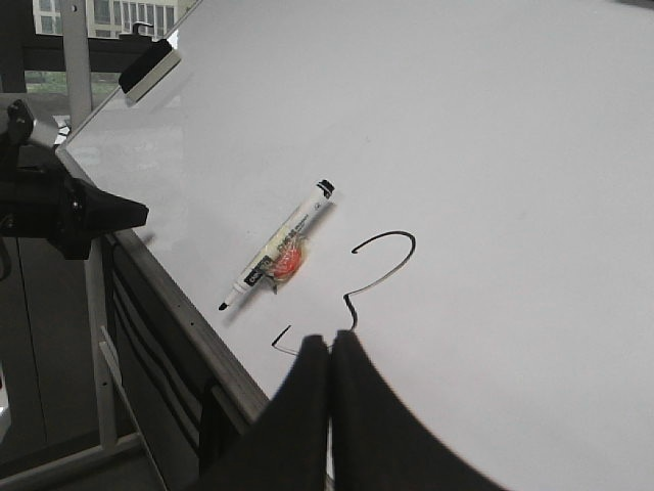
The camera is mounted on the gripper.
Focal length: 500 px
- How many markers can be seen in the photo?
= There is one marker in view.
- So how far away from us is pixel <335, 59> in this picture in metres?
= 0.561
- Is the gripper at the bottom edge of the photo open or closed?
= The gripper at the bottom edge looks closed.
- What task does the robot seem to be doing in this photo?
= It seems to be working at a whiteboard, perhaps writing on it or wiping it clean.
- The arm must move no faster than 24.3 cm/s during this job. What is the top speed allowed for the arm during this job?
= The top speed allowed is 24.3 cm/s.
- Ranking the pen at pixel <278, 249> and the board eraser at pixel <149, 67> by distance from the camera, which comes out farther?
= board eraser
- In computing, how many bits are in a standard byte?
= A standard byte has eight bits.
